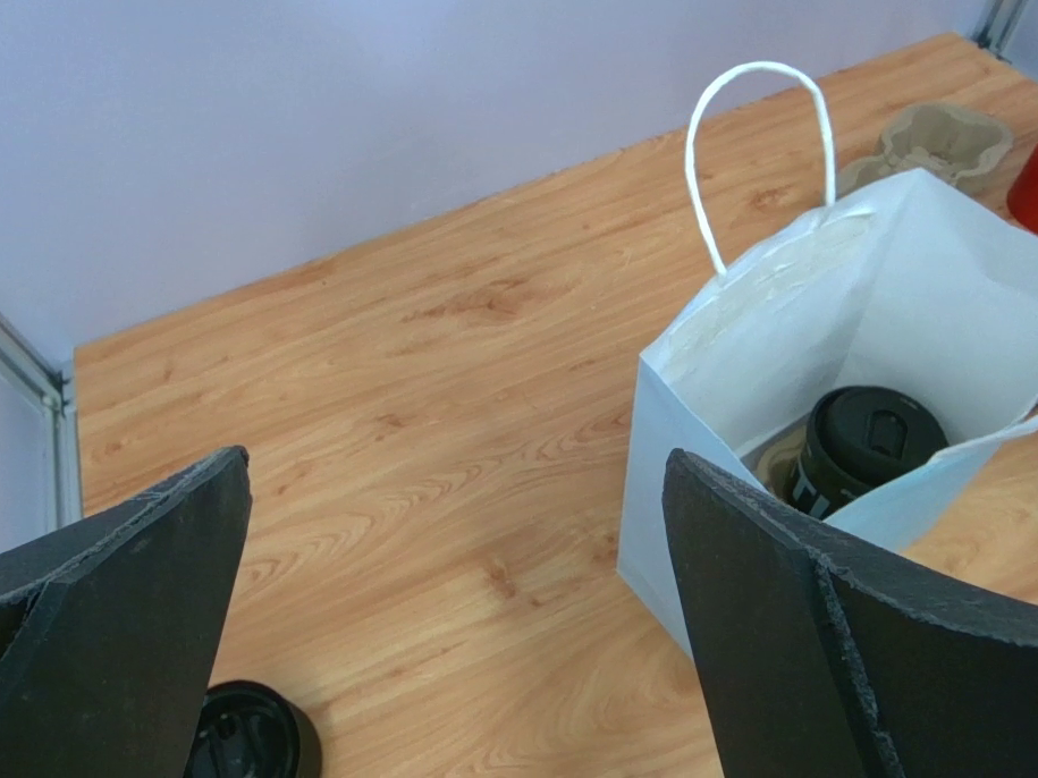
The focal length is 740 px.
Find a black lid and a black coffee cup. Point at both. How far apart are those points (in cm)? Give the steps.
Black lid: at (253, 742), depth ≈ 48.1 cm
Black coffee cup: at (874, 433), depth ≈ 47.7 cm
Gap across the image ≈ 45.3 cm
Depth gap = 48.1 - 47.7 = 0.4 cm
Straight-line distance = √(gap across the image² + depth gap²) = √(45.3² + 0.4²) = 45.3 cm
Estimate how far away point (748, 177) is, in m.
0.80
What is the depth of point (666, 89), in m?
0.82
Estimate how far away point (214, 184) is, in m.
0.70
